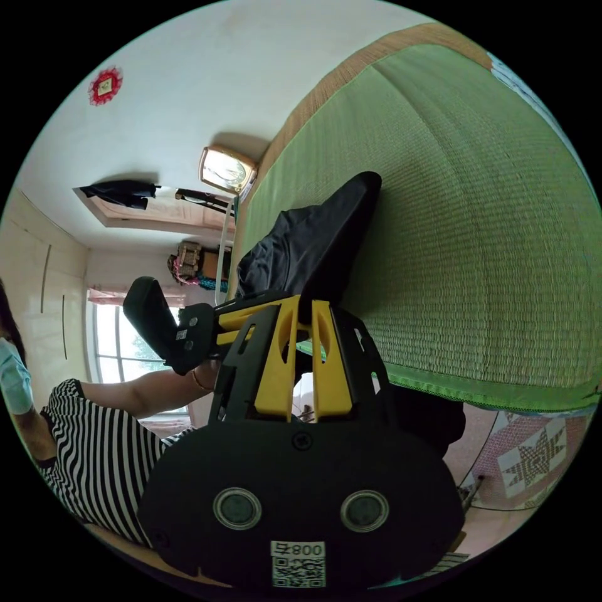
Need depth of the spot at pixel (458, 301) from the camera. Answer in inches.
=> Maybe 5.8 inches.
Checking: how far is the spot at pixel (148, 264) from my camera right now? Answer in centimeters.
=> I'd estimate 270.4 centimeters.
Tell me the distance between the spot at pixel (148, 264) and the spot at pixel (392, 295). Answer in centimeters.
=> That's roughly 422.2 centimeters.
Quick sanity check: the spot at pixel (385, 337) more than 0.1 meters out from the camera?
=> yes
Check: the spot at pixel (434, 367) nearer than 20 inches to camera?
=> yes
